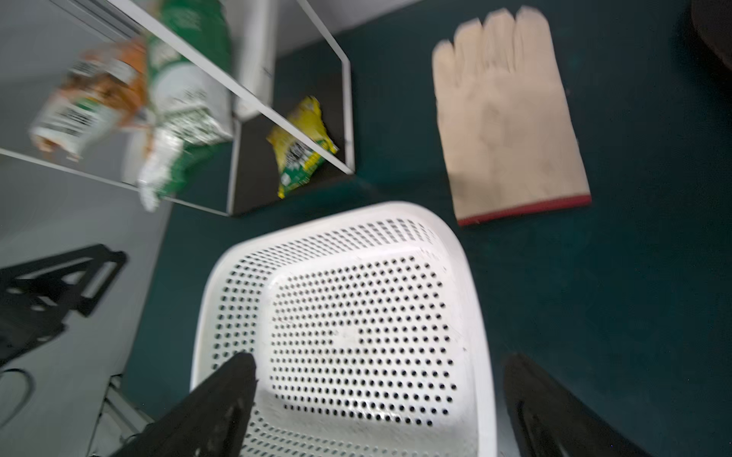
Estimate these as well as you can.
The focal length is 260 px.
For a person standing where the camera is and facing the same way, which hand, right or left, is nearer to the beige glove?
[a] left
[b] right
[b] right
Which edge of the beige glove, right or left as the camera sees it, should a person grab to hold it at the end farthest from the gripper?
[a] right
[b] left
[a] right
